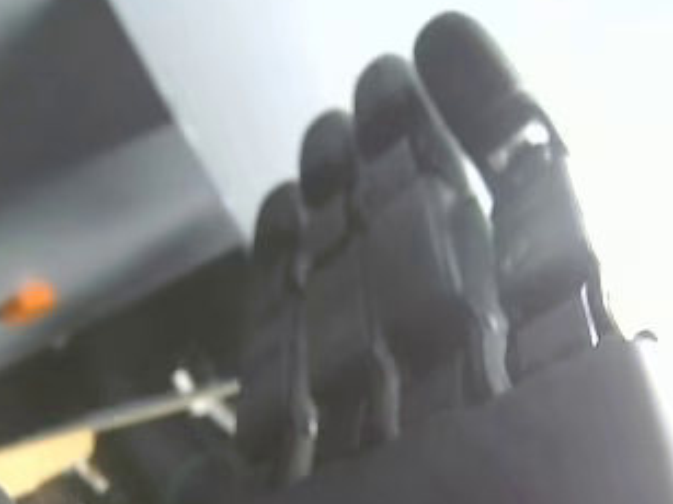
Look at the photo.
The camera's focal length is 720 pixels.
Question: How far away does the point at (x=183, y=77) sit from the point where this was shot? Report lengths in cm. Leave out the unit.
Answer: 26.4

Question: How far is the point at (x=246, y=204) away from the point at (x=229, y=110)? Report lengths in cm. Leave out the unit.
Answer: 3.4

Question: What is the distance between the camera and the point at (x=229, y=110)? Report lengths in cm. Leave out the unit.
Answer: 26.3

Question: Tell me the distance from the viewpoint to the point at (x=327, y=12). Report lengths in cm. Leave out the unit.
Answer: 27.0

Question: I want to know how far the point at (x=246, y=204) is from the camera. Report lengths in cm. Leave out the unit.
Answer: 25.8

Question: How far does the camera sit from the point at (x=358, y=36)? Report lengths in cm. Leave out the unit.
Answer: 26.9

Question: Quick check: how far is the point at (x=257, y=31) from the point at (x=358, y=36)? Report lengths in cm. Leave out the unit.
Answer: 3.6

